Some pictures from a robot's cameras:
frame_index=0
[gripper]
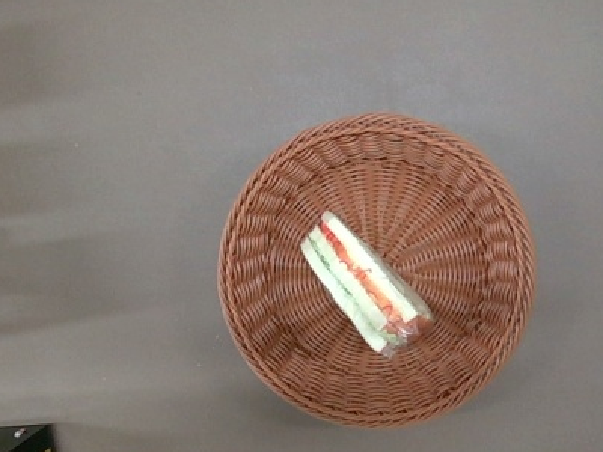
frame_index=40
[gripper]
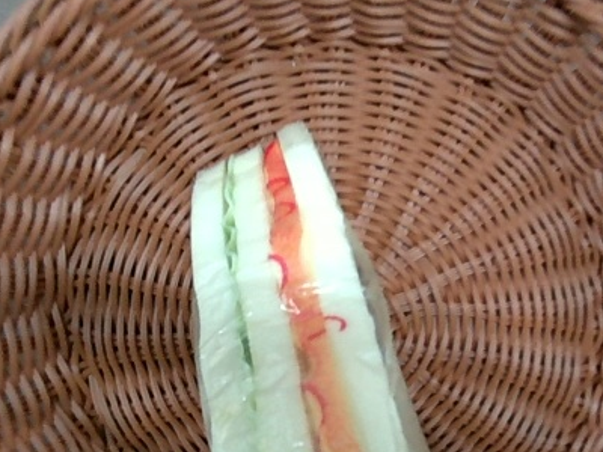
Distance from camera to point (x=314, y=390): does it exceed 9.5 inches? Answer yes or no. No
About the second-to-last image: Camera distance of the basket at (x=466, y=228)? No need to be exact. The depth is 22 inches.
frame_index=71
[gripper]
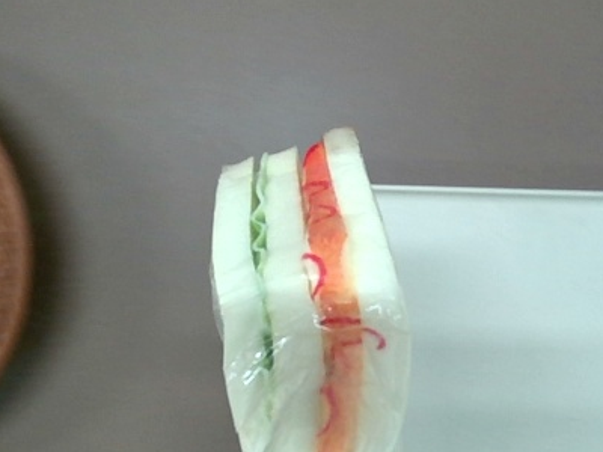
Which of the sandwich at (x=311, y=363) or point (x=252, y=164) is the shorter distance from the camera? The sandwich at (x=311, y=363) sits closer.
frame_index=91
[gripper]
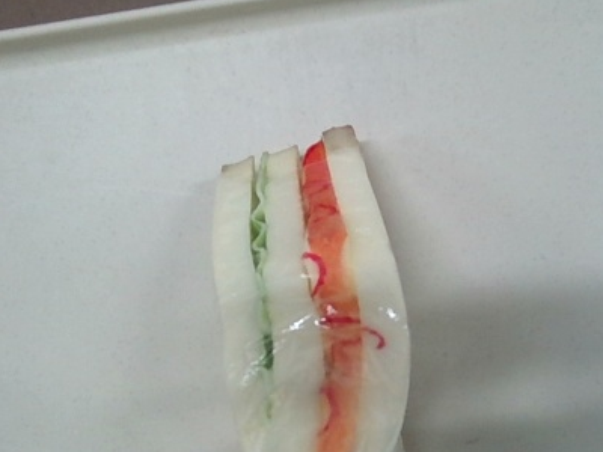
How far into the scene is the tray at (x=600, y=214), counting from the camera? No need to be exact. 8 inches.
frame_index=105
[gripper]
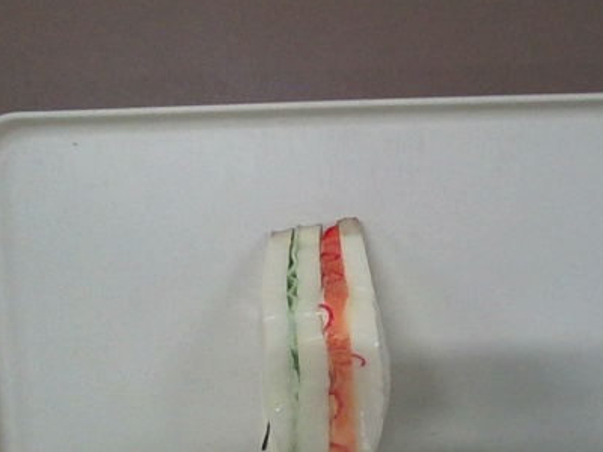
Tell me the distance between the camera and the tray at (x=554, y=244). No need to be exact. I'd estimate 12 inches.
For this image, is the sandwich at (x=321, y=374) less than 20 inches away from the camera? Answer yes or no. Yes
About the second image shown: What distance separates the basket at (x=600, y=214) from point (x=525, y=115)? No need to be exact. roughly 2 inches
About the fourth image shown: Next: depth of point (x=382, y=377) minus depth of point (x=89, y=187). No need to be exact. Depth difference is -4 inches.
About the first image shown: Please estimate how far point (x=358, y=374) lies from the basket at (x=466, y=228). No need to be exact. About 7 inches, straight-line.
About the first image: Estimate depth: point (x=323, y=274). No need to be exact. I'd say 21 inches.
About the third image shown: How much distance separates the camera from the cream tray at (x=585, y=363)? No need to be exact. 16 inches, roughly.
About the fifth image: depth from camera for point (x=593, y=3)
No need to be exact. Close to 12 inches.
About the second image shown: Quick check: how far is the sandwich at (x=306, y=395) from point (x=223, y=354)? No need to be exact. approx 1 inch
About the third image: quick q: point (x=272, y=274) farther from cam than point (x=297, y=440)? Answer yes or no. Yes
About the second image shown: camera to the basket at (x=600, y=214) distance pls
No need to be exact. It's about 9 inches away.
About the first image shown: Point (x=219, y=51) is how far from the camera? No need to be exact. 23 inches.
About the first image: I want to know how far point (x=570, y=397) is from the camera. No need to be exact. About 22 inches.
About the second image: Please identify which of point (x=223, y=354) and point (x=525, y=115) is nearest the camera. Point (x=223, y=354) is closer.
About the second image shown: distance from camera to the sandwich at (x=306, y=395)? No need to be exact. Estimated at 6 inches.
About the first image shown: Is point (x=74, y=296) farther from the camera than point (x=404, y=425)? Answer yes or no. Yes
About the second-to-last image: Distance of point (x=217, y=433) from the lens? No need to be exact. It's about 9 inches away.
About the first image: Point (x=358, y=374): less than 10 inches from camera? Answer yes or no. No
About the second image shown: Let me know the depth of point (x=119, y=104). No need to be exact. Its depth is about 9 inches.
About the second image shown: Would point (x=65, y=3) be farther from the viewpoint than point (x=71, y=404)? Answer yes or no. No
